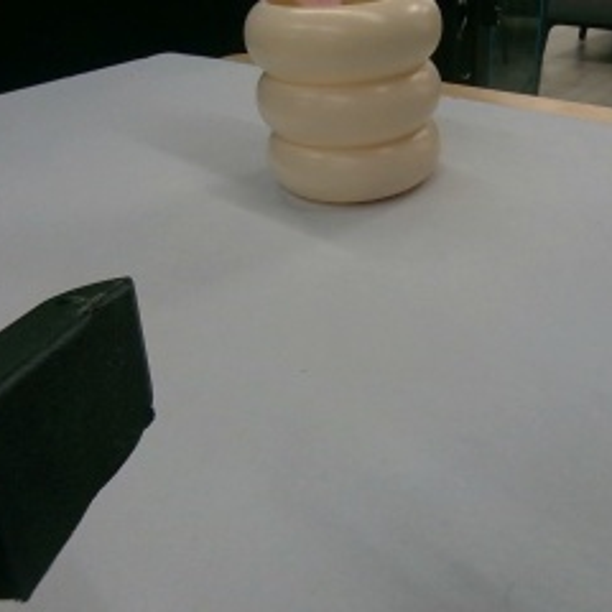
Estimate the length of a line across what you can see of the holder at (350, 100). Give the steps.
Real size ~ 9.5 cm
Edges: (258, 102), (437, 102)
Apparent size = 437 - 258 = 179 px
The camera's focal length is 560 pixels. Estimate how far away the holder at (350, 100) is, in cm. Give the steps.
Depth = focal length * real size / apparent size = 560 * 9.5 / 179 = 29.7 cm
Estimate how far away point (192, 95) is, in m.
0.508
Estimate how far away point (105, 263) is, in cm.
27.5
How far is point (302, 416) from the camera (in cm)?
18.7
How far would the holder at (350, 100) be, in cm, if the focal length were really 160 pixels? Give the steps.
Depth = focal length * real size / apparent size = 160 * 9.5 / 179 = 8.5 cm
